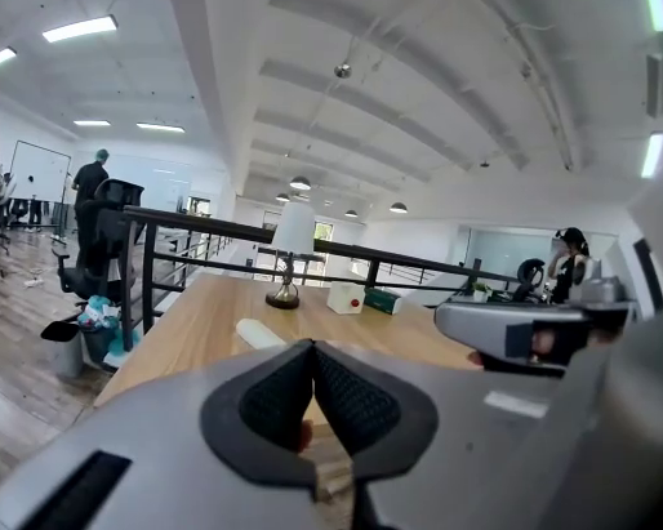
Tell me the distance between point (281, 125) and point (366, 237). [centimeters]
Best guess: 460.9cm.
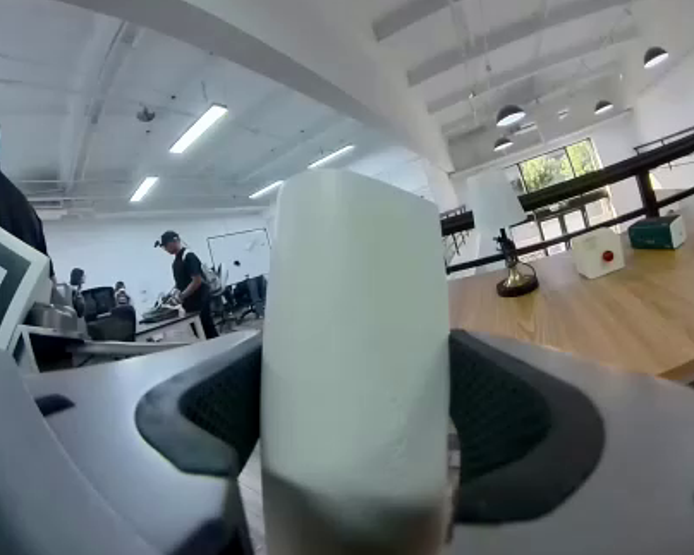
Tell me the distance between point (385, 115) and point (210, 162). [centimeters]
Best guess: 441.1cm.
